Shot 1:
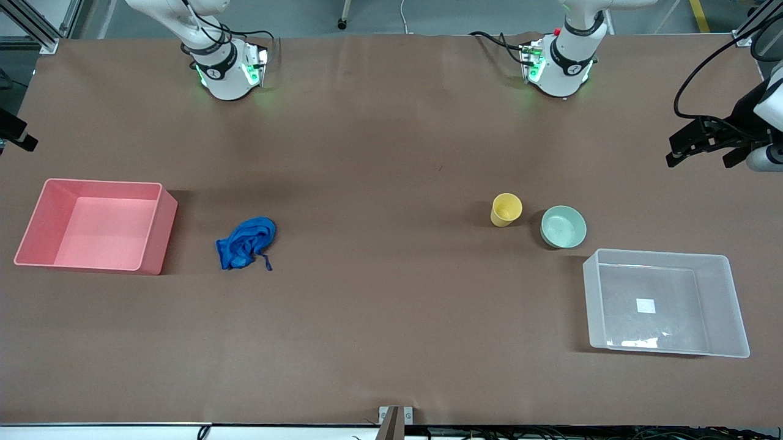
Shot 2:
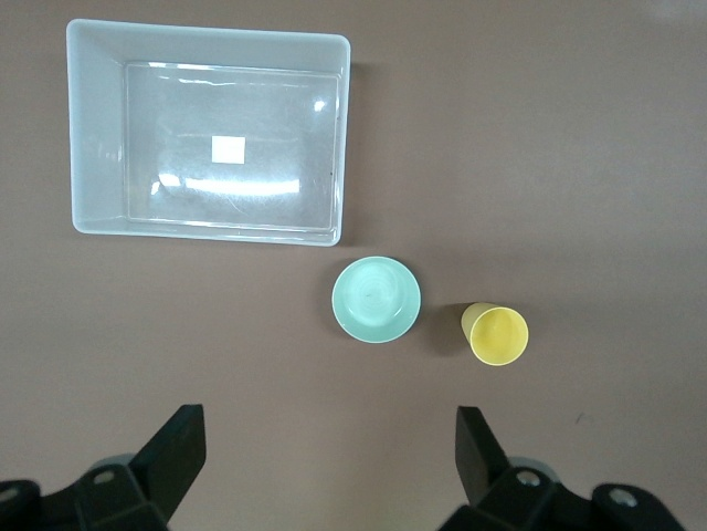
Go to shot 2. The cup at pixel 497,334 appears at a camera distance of 23.7 inches.
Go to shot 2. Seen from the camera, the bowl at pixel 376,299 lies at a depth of 24.7 inches.
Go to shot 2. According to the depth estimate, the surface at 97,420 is 25.5 inches from the camera.
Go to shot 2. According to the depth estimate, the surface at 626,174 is 24.0 inches from the camera.
